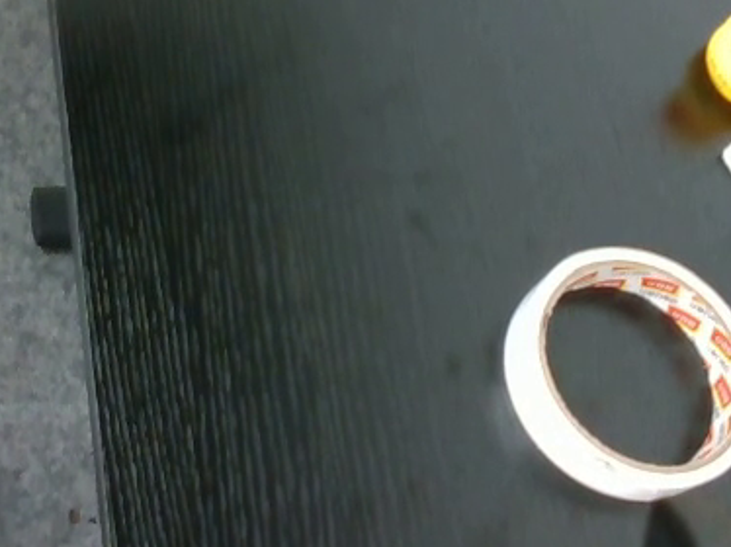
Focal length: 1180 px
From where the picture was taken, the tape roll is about 0.449 metres away.
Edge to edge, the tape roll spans 0.091 metres.
